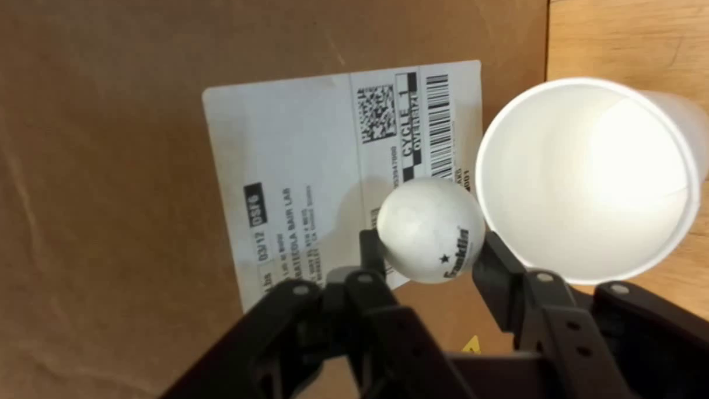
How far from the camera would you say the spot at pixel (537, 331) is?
approx. 10.2 cm
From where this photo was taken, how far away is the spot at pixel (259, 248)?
approx. 15.6 cm
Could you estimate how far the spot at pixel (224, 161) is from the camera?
approx. 14.3 cm
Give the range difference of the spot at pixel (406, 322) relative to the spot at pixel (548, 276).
approx. -3.0 cm
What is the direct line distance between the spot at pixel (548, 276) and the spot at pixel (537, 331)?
approx. 3.0 cm
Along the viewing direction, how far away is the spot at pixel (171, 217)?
approx. 13.4 cm
